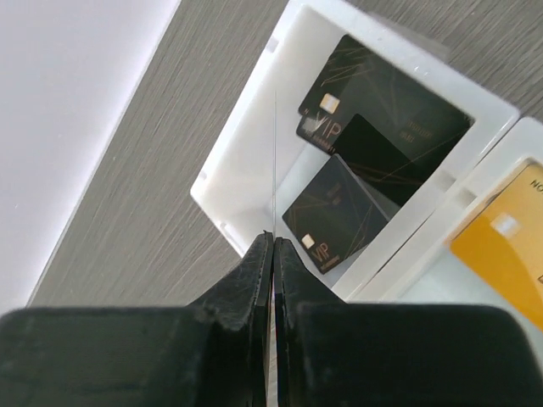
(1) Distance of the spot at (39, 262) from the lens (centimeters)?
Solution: Seen from the camera, the spot at (39, 262) lies at a depth of 61.1 centimeters.
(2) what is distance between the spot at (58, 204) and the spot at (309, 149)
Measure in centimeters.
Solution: Taking depth into account, the spot at (58, 204) and the spot at (309, 149) are 42.2 centimeters apart.
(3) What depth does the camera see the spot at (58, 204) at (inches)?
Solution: The spot at (58, 204) sits 20.5 inches from the camera.
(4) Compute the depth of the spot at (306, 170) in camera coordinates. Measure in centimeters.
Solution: The camera is separated from the spot at (306, 170) by 26.4 centimeters.
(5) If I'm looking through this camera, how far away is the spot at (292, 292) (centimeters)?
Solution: In camera coordinates, the spot at (292, 292) has a depth of 8.9 centimeters.
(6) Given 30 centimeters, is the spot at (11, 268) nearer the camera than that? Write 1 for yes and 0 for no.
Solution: 0
